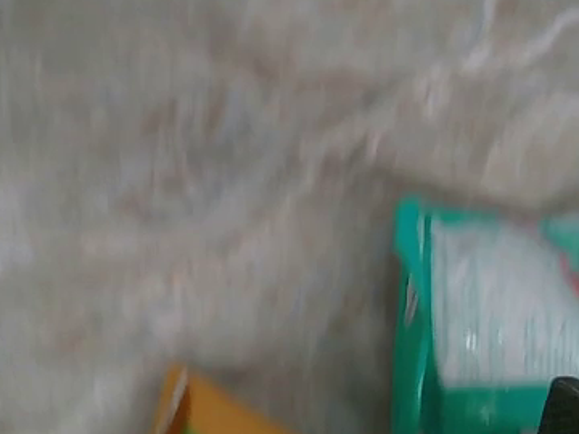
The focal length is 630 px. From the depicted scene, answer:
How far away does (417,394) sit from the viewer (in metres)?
0.216

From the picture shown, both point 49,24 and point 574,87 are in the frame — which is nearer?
point 49,24

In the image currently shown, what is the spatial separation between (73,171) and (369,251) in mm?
113

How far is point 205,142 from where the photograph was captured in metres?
0.227

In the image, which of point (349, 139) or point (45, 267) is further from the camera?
point (349, 139)

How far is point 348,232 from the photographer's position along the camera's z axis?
24.2 cm

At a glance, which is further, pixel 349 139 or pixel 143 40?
pixel 349 139

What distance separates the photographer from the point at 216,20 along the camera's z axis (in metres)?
0.236

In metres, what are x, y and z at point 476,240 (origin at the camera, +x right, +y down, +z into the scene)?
(0.065, 0.008, 0.228)

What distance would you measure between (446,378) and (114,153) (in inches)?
5.37

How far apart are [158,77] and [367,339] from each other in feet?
0.404

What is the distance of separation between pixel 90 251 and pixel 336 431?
0.353ft

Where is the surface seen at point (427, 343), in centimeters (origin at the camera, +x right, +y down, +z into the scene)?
(4.6, 4.2, 21.7)

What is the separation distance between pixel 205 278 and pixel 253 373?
1.46 inches

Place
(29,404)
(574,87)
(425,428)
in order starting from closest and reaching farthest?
(29,404) → (425,428) → (574,87)

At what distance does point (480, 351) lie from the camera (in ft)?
0.731

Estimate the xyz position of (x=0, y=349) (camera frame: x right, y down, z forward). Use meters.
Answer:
(-0.091, 0.042, 0.192)

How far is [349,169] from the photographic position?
246 mm

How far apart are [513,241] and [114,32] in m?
0.160

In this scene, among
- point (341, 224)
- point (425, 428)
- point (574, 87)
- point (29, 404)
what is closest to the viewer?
point (29, 404)

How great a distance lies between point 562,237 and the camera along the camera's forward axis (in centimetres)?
24.5

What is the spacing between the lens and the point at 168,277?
21.5cm

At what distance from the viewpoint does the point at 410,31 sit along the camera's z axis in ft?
0.875
